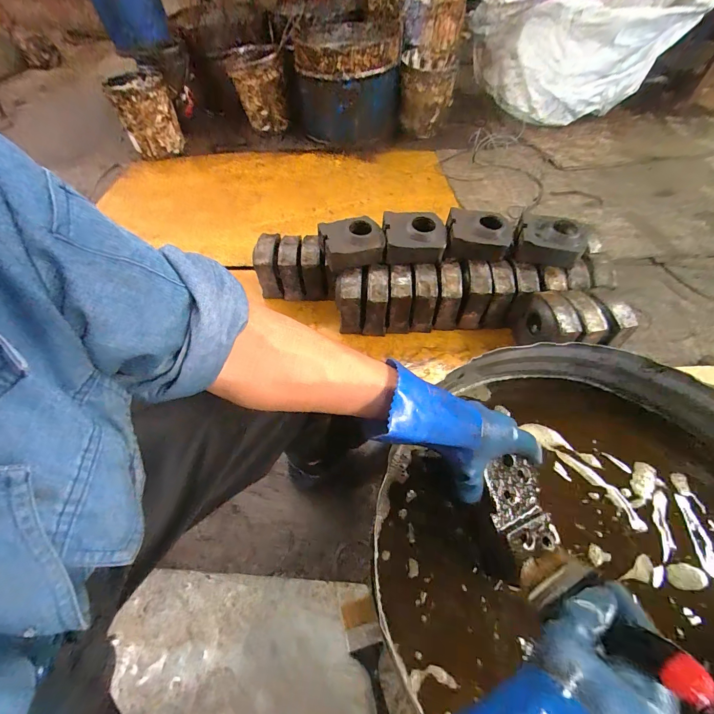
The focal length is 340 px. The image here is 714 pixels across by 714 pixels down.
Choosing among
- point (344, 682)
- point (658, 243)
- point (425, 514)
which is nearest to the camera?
point (425, 514)

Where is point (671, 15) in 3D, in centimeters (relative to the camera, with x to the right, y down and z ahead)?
(129.5, -140.8, 140.5)

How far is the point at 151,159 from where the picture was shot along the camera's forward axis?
2.040m

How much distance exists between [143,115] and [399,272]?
190.7 centimetres

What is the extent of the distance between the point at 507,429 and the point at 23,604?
0.411 meters

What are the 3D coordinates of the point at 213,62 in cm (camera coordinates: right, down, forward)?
(-83.2, -171.1, 197.9)

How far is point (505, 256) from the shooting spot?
1042mm

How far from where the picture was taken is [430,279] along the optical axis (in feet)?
3.408

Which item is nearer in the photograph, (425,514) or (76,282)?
(76,282)

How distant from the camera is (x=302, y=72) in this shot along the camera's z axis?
1756 millimetres

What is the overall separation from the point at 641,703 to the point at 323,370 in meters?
0.311

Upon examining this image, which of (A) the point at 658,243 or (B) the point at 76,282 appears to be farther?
(A) the point at 658,243

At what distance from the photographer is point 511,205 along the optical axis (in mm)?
1572

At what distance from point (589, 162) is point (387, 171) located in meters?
1.004

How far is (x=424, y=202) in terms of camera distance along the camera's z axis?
1.683 metres

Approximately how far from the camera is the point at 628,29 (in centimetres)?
145.4

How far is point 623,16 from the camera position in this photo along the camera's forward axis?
4.819 feet

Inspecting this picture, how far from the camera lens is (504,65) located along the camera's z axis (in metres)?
1.944

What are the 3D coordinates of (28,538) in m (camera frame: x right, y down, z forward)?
(-0.174, 0.096, 0.181)

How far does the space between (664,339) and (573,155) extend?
109.5 cm

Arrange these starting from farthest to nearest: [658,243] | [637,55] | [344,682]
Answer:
[637,55] → [658,243] → [344,682]

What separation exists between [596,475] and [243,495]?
71.0 cm
